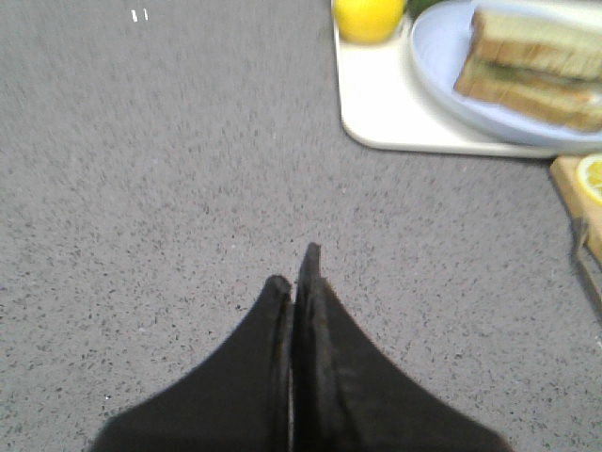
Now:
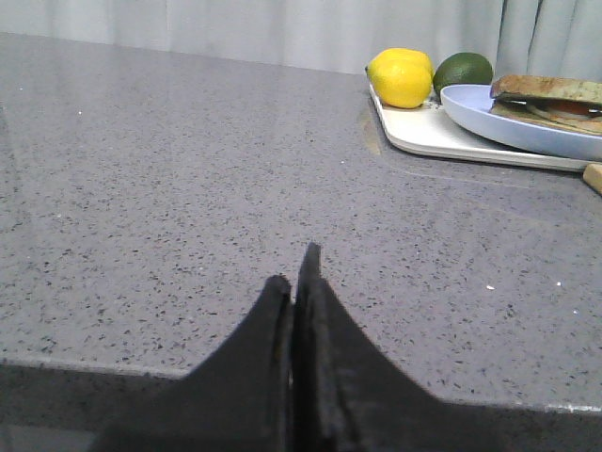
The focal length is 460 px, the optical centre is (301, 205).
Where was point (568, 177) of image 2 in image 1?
[534, 167]
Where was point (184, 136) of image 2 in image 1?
[104, 142]
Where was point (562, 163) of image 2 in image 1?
[530, 152]
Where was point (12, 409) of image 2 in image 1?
out of view
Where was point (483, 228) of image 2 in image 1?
[427, 283]
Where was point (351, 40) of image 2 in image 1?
out of view
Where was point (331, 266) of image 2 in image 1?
hidden
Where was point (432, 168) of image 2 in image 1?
[387, 171]
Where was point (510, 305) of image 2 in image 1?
hidden
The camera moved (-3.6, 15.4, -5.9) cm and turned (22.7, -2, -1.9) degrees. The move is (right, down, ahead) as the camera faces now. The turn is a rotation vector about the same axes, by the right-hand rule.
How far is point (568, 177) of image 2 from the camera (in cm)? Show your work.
In image 1: (534, 167)
Lens distortion: small
With the camera's turn undone = (534, 167) rotated by (-22.7, 2, 1.9) degrees = (566, 364)
Parallax in y = 364 - 177 = 187 px
Pixels from centre = 364 - 205 = 159 px
Depth = (focal length * move down - pixels from centre * move ahead) / parallax = (460 * 15.4 - 159 * (-5.9)) / 187 = (7084 - (-938.1)) / 187 = 8022.1 / 187 = 42.9 cm
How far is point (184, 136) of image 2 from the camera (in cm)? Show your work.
In image 1: (104, 142)
Lens distortion: small
With the camera's turn undone = (104, 142) rotated by (-22.7, 2, 1.9) degrees = (118, 321)
Parallax in y = 321 - 136 = 185 px
Pixels from centre = 321 - 205 = 116 px
Depth = (focal length * move down - pixels from centre * move ahead) / parallax = (460 * 15.4 - 116 * (-5.9)) / 185 = (7084 - (-684.4)) / 185 = 7768.4 / 185 = 42.0 cm
